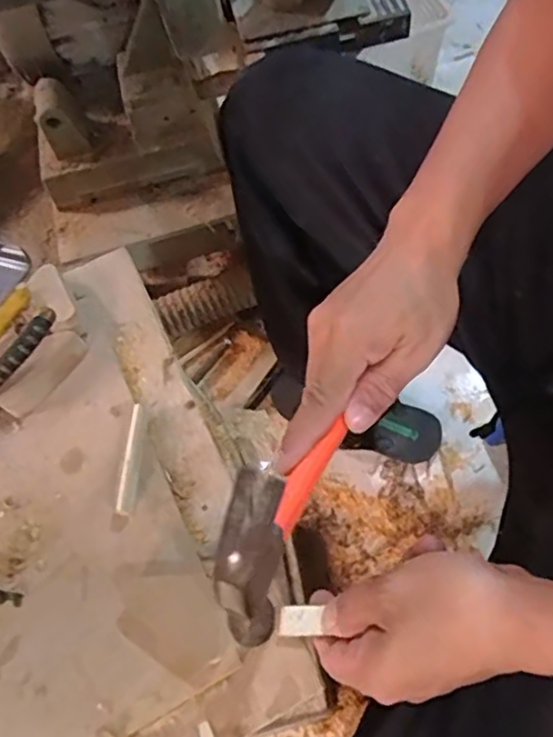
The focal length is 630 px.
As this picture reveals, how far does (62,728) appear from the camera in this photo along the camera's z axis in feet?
1.297

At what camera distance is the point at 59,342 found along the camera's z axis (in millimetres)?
481

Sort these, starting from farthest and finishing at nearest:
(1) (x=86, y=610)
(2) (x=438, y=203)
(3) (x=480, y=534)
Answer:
(3) (x=480, y=534)
(1) (x=86, y=610)
(2) (x=438, y=203)

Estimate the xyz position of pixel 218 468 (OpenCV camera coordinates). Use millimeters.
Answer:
(-39, 69, 453)

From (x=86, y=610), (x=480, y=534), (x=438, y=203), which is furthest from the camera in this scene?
(x=480, y=534)

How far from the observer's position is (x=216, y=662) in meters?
0.397

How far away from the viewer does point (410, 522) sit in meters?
0.873

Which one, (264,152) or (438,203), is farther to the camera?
(264,152)

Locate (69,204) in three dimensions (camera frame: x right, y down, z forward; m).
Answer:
(-0.278, -0.225, 0.872)

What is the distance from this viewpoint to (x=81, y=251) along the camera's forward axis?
841mm

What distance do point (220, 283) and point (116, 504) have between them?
59.1 cm

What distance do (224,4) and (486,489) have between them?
692mm

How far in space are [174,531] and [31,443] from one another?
128 mm

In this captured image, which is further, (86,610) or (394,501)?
(394,501)

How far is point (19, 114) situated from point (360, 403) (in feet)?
4.039

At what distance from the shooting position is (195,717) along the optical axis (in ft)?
1.285

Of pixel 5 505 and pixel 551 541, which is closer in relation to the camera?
pixel 551 541

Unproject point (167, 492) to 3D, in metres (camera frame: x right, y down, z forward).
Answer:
(-0.072, 0.083, 0.444)

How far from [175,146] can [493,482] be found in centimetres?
63.5

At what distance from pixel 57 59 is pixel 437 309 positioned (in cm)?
69.7

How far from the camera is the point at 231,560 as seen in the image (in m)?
0.290

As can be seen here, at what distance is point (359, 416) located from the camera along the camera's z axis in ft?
1.166

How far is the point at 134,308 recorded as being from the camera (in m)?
0.516
